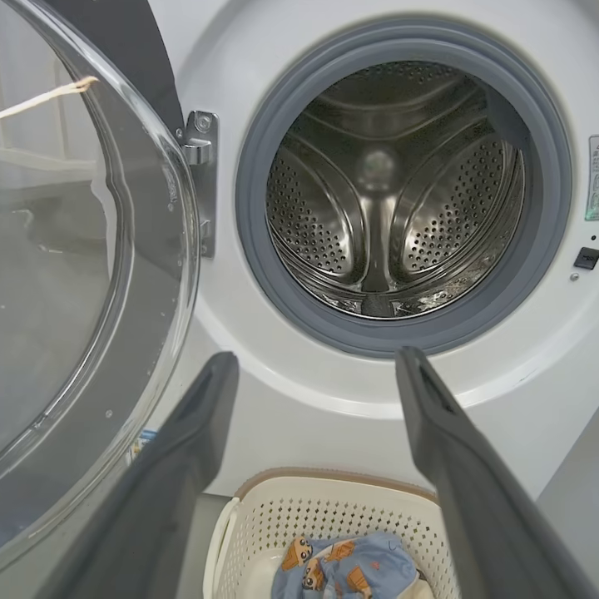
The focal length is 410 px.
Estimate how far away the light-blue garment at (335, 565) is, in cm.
46.9
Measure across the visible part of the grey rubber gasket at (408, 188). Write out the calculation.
Physical size: about 29.0 cm
Opposite edges: (236, 188), (571, 188)
Size in pixels = 571 - 236 = 335 px
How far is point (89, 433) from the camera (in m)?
0.235
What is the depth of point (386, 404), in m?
0.452
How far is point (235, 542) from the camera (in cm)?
41.8
